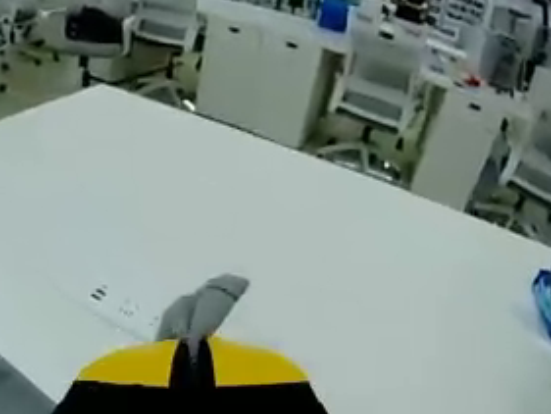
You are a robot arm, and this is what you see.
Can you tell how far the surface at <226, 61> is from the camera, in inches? About 106.4 inches.
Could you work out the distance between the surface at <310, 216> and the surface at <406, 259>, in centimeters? About 19.0 centimeters.
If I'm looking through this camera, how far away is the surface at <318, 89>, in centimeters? About 276.9 centimeters.
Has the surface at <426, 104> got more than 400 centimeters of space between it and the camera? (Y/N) N.
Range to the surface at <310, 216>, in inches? About 29.1 inches.
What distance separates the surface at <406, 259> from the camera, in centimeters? About 69.8 centimeters.
